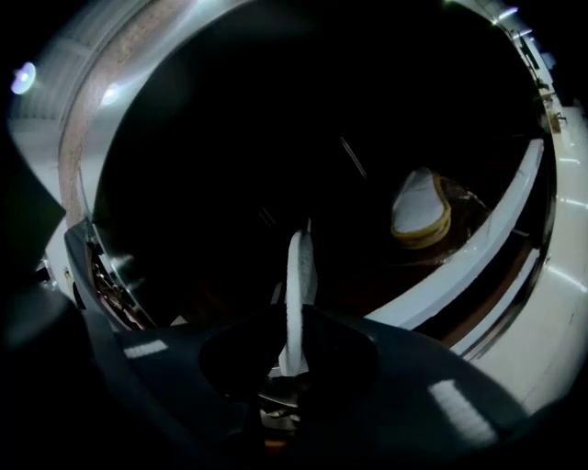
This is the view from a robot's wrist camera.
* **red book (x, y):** not in this picture
* **measured depth of the tan sole:** 5.3 in
